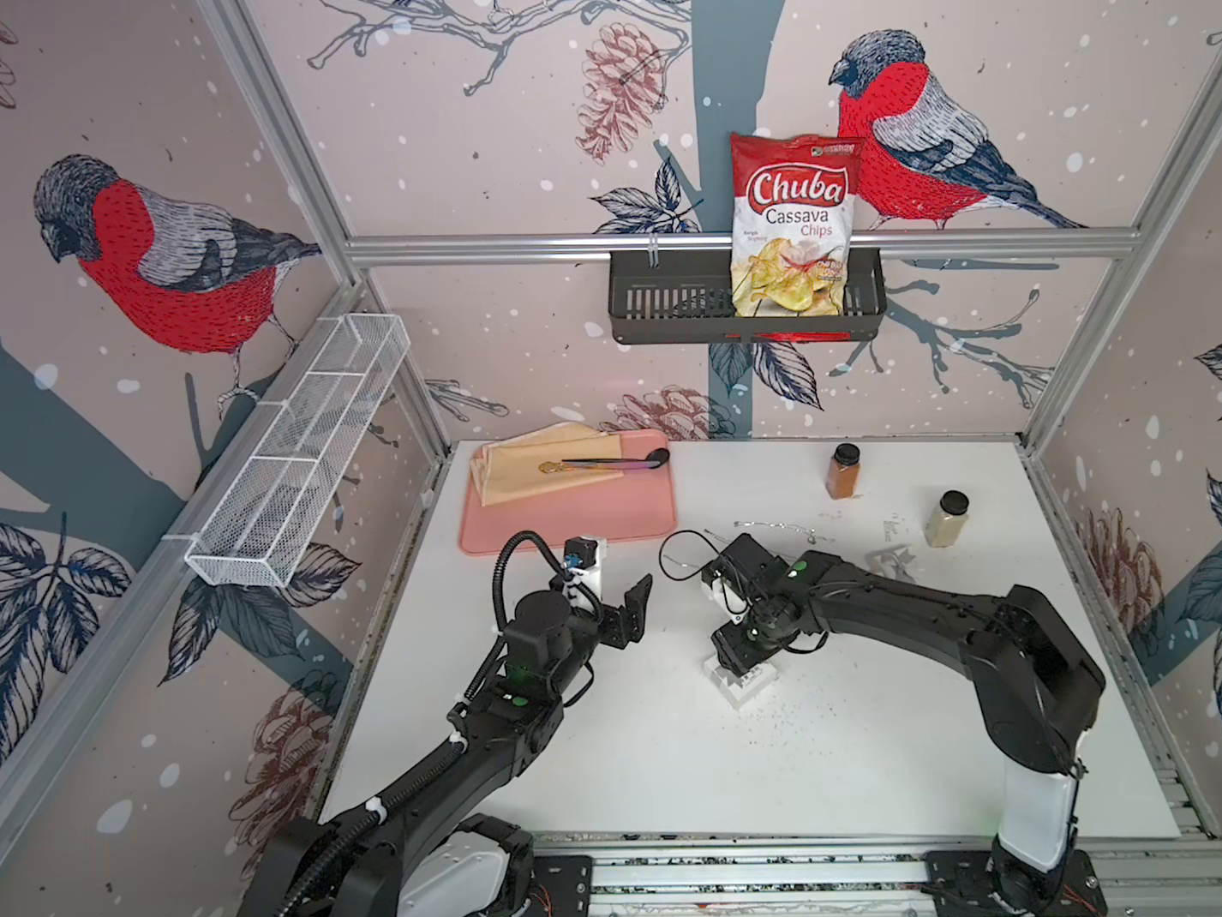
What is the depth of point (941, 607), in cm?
55.5
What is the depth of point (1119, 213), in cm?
92.4
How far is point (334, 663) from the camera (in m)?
0.951
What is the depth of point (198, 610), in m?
0.698
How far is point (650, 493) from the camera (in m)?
1.152
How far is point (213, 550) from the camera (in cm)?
66.6
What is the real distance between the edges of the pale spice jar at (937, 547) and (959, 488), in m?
0.110
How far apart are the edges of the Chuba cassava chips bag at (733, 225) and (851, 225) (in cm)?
16.4
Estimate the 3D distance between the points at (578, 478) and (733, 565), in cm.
52.2
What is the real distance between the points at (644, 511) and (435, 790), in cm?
66.0
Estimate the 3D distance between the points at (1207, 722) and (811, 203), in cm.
88.3
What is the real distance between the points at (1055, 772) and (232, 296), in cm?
100.6
